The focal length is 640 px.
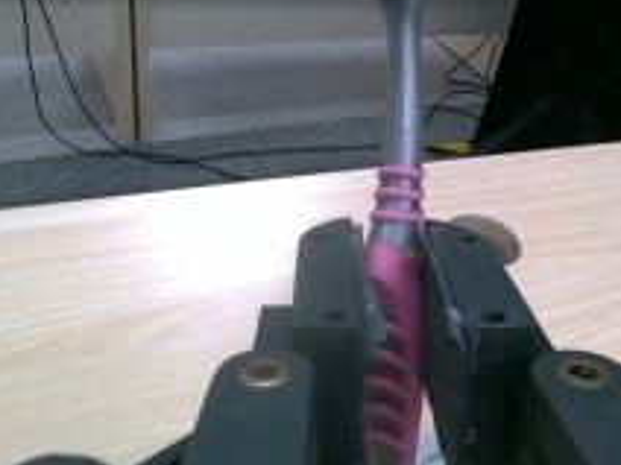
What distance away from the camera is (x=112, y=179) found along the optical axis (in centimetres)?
142.8

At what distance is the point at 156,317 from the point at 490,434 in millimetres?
258

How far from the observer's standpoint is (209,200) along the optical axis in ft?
1.288

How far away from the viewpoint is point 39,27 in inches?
48.32

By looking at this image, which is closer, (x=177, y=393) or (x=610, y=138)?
(x=177, y=393)

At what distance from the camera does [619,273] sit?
394 mm

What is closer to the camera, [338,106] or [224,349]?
[224,349]

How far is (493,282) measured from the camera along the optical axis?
3.39 inches

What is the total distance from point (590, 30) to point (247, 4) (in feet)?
2.368

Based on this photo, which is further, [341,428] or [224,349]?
[224,349]

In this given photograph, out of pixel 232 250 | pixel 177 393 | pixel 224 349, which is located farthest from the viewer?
pixel 232 250

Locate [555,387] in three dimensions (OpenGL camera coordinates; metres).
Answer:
(0.027, -0.017, -0.069)

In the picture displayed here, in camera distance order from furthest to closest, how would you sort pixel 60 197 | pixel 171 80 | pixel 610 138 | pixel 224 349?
pixel 171 80 > pixel 60 197 > pixel 610 138 > pixel 224 349

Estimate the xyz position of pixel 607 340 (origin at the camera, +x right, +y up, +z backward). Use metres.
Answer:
(0.166, -0.060, -0.348)

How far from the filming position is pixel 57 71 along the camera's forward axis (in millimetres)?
1322

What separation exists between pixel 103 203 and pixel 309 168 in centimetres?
121.5

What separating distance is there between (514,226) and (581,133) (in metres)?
1.013

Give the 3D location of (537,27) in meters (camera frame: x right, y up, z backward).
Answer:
(0.466, 0.420, -1.288)

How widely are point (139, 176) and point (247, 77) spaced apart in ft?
1.562

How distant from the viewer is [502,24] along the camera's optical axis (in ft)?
5.690

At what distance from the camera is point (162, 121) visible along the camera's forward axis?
160.1 centimetres

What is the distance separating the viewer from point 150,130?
156.7 cm
